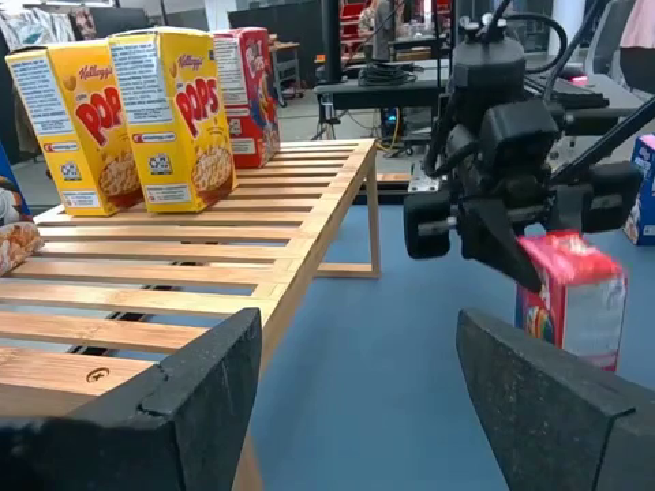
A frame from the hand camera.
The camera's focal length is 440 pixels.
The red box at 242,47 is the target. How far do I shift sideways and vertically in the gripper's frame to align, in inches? left by 3.1, then up by 3.5
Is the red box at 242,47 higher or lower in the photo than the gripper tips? higher
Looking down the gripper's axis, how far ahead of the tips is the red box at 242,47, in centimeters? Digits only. 31.7
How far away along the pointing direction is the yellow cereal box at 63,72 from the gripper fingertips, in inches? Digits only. 8.9
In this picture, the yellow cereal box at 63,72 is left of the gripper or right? left
